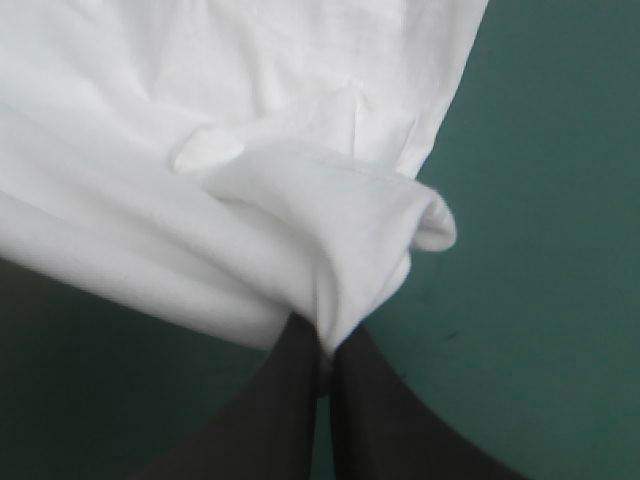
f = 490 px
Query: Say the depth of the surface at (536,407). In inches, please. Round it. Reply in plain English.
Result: I'd say 10 inches.
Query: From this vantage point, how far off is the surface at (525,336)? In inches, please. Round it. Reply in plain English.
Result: About 10 inches from the camera.
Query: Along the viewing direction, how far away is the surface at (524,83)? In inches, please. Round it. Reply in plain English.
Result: The surface at (524,83) sits about 11 inches away.
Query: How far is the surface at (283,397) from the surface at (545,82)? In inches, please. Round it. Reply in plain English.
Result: About 10 inches.
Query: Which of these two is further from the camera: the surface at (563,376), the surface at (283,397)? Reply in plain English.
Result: That's the surface at (563,376).
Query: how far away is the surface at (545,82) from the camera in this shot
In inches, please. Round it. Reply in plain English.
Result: 11 inches.
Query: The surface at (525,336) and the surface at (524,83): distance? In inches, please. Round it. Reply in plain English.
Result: Around 5 inches.
